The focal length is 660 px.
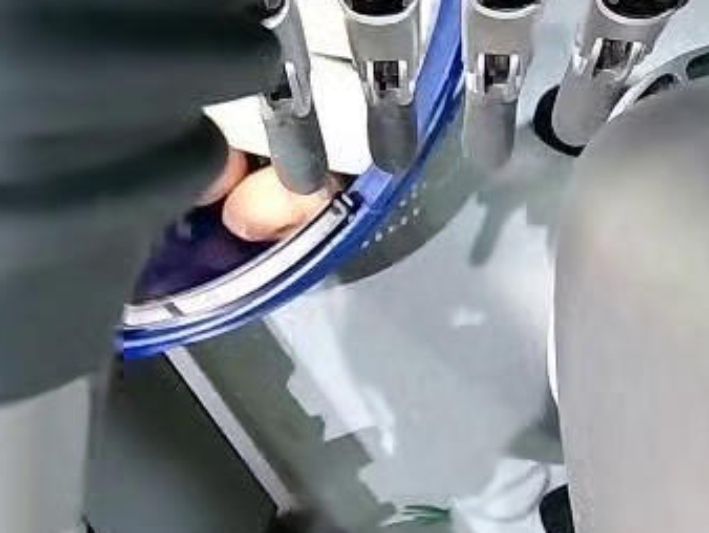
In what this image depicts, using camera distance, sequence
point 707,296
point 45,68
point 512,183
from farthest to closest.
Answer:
1. point 512,183
2. point 707,296
3. point 45,68

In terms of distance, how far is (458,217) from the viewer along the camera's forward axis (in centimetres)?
72.4

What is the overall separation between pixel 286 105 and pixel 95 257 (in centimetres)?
10.0

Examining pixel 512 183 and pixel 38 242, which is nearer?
pixel 38 242

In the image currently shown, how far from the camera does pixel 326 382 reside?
2.545ft

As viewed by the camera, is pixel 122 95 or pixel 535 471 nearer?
pixel 122 95

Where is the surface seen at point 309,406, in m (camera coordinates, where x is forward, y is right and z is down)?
(0.782, -0.053, 0.166)

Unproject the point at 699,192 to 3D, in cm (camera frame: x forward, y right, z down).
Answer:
(11.4, 6.2, -1.3)

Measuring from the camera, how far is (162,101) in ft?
0.19

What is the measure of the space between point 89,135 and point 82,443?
0.125 ft

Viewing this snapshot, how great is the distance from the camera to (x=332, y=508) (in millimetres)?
786

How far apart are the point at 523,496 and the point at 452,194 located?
0.36m

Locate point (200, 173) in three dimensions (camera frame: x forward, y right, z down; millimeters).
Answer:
(67, -15, -9)

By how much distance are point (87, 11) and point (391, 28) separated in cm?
9.2

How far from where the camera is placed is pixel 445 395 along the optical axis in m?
0.75

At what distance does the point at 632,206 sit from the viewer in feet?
0.41

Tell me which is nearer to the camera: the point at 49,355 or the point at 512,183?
the point at 49,355

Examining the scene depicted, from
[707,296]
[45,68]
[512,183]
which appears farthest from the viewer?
[512,183]

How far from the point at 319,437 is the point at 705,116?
702 mm

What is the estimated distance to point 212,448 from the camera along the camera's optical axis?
712 millimetres

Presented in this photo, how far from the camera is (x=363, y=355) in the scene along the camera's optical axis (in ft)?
2.51

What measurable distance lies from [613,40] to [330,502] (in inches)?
29.25

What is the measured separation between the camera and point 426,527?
76.5cm
